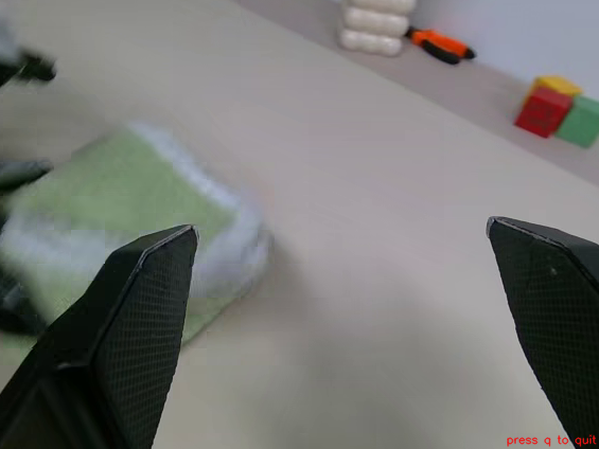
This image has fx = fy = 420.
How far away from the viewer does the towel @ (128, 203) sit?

20.1 cm.

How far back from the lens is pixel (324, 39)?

56.5 cm.

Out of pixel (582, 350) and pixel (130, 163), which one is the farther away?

Pixel (130, 163).

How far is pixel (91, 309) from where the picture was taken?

6.4 cm.

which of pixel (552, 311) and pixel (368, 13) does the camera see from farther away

Pixel (368, 13).

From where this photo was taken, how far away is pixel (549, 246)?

7.7 cm.

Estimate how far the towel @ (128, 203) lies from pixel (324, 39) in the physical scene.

45.5 cm.

